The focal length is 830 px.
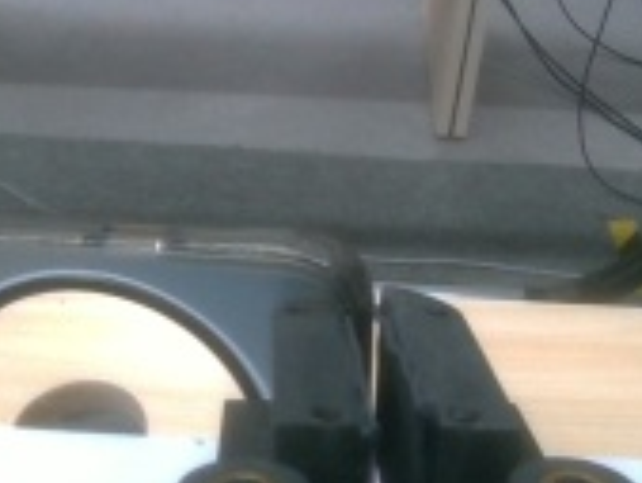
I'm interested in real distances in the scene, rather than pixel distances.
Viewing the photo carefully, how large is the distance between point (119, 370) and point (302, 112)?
1432 mm

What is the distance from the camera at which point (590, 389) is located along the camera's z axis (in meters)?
0.310

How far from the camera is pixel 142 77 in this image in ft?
5.816

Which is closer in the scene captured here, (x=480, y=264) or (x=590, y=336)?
(x=590, y=336)

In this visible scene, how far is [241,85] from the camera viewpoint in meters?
1.774

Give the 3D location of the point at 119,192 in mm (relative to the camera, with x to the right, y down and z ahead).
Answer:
(-359, -86, 1464)

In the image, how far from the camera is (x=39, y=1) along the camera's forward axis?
2.039 metres

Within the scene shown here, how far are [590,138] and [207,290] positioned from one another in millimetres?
1646

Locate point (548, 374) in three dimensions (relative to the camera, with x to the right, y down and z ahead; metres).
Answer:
(0.085, 0.050, 0.312)

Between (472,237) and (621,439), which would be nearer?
(621,439)

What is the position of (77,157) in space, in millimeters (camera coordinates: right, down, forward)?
(-455, -154, 1539)

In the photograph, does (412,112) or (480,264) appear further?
(412,112)

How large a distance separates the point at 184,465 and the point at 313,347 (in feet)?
0.596

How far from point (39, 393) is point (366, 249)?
1.103 m

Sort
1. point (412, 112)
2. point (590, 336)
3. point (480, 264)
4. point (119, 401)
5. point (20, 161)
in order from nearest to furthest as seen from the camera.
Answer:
point (119, 401) < point (590, 336) < point (480, 264) < point (20, 161) < point (412, 112)

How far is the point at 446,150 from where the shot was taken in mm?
1607

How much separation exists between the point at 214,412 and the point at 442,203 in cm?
123.2

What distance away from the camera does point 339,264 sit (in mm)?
122

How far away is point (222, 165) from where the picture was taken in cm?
154.1

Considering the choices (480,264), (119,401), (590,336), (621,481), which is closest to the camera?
(621,481)

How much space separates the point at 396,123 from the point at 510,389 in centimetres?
141.2

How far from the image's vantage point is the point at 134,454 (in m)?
0.263

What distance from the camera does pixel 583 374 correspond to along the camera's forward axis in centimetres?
31.4
